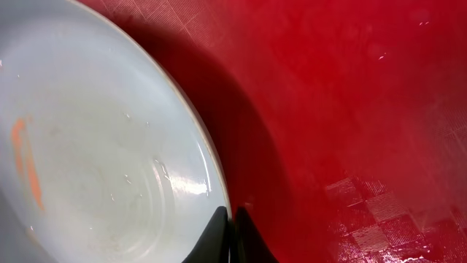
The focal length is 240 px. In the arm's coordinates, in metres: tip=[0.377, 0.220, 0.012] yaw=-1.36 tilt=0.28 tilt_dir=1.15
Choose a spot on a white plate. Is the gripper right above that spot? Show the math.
White plate: pixel (112, 187)
Where the gripper would land: (239, 195)
Gap right in the image ≈ -0.066 m
Gap up in the image ≈ -0.001 m
Image right, in the arm's axes = (cos(yaw), sin(yaw)) = (cos(-1.36), sin(-1.36)) = (0.209, -0.978)
Image up, in the arm's axes = (-sin(yaw), cos(yaw)) = (0.978, 0.209)
Move = gap right × image right + gap up × image up = -0.066 × (0.209, -0.978) + (-0.001) × (0.978, 0.209) = (-0.015, 0.064) m
Goal = tip + move = (0.377, 0.220) + (-0.015, 0.064) = (0.362, 0.284) m
Distance to move = √((-0.015)² + 0.064²) = 0.066 m
Lined up (within 0.02 m)? 0.066 ≥ 0.02, so no
